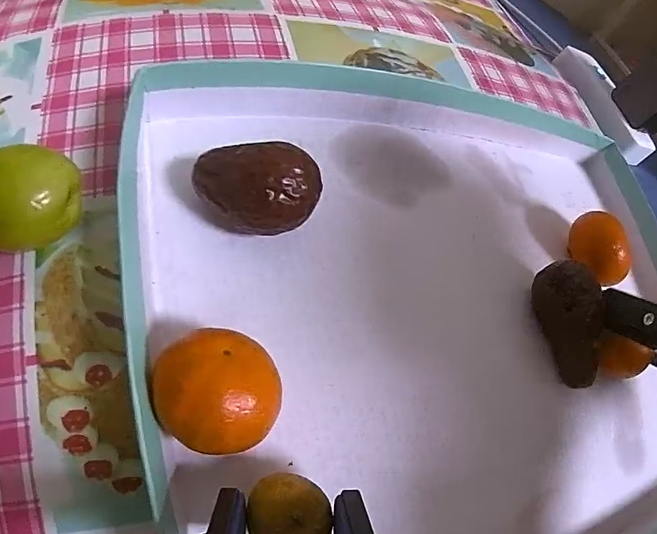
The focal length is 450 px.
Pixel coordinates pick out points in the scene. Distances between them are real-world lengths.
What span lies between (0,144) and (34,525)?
159 mm

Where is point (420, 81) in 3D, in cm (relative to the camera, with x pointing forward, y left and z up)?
(20.7, -4.6, 9.3)

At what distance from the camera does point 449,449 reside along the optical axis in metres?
0.152

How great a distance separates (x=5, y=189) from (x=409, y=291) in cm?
15.1

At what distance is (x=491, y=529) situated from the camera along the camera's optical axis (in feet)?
0.468

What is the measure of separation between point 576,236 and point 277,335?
0.547ft

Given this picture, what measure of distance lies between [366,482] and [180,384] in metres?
0.072

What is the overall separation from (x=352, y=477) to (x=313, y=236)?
91 mm

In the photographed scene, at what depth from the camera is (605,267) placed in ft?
0.665

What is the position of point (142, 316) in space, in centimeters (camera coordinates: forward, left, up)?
(12.2, 5.3, -1.3)

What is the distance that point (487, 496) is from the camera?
148 mm

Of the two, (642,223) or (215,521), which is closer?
(215,521)

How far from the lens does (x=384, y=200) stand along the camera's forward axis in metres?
0.196

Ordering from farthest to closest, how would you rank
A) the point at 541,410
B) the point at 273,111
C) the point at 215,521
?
the point at 273,111, the point at 541,410, the point at 215,521

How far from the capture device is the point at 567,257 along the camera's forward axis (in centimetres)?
22.6

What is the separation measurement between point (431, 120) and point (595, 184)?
0.142m

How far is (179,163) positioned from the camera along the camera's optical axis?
173mm

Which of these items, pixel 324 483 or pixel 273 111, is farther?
pixel 273 111

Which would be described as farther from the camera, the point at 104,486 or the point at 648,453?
the point at 648,453

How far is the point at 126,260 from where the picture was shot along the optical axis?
0.119 m

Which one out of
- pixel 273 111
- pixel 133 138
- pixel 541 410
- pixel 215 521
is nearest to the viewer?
pixel 215 521

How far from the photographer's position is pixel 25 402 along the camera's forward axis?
117mm

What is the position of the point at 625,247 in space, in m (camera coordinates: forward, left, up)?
(0.203, -0.157, 0.021)
